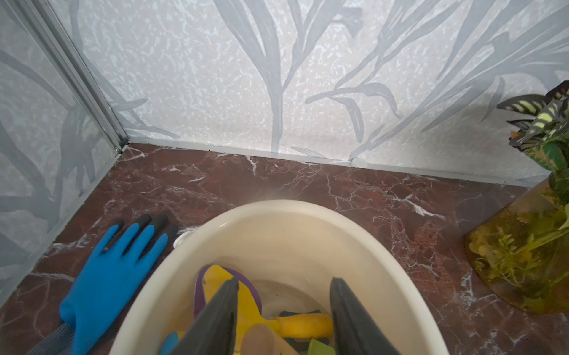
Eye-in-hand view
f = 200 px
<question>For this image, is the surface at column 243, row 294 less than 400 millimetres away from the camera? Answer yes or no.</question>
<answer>yes</answer>
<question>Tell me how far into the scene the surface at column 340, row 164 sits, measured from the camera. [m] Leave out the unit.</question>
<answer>0.503</answer>
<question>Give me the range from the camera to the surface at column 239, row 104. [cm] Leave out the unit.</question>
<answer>43.5</answer>
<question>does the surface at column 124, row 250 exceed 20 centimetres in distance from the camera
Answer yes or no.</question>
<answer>yes</answer>
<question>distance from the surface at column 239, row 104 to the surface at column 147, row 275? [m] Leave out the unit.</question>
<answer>0.338</answer>
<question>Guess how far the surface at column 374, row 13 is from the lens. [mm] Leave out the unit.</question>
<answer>315</answer>
